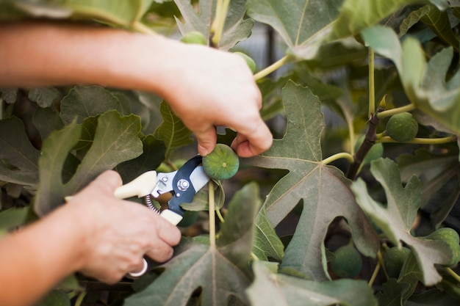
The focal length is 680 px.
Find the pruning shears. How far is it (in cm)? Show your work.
Pixel: (167, 184)
Edges: (130, 274), (202, 166)
Size in the image = √((202 − 130)² + (274 − 166)²) = 130 px
Physical size ≈ 16.0 cm
Depth = focal length × physical size / size in the image = 680 × 16.0 / 130 = 83.7 cm
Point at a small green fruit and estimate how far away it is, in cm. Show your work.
Pixel: (221, 162)
Edges: (206, 173), (234, 153)
Size in the image = √((234 − 206)² + (173 − 153)²) = 34 px
Physical size ≈ 4.2 cm
Depth = focal length × physical size / size in the image = 680 × 4.2 / 34 = 84.0 cm
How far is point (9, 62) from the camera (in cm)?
68.7
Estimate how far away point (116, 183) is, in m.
0.798
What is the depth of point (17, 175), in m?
0.915
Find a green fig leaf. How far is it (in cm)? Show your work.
Pixel: (309, 187)
Edges: (287, 83), (327, 278)
Size in the image = √((327 − 287)² + (278 − 83)²) = 199 px
Physical size ≈ 26.8 cm
Depth = focal length × physical size / size in the image = 680 × 26.8 / 199 = 91.6 cm
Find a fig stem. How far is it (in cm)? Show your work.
Pixel: (420, 140)
Edges: (375, 140), (456, 139)
Size in the image = √((456 − 375)² + (140 − 139)²) = 81 px
Physical size ≈ 11.4 cm
Depth = focal length × physical size / size in the image = 680 × 11.4 / 81 = 95.7 cm
